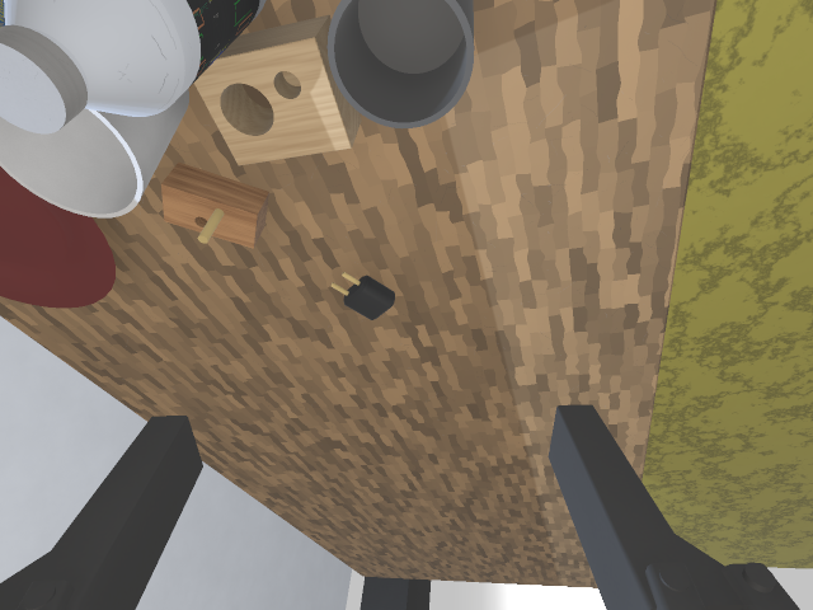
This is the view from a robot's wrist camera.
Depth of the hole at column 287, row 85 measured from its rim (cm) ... 1.7 cm
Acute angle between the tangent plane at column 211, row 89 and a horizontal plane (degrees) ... 0°
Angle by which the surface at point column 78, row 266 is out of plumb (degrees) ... 72°
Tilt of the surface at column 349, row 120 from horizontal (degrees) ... 89°
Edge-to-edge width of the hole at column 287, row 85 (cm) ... 1.6 cm
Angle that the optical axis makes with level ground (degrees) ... 41°
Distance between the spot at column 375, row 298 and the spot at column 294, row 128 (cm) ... 17.4 cm
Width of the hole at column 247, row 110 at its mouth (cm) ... 3.3 cm
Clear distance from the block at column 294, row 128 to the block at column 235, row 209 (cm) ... 4.3 cm
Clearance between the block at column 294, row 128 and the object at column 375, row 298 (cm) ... 12.9 cm
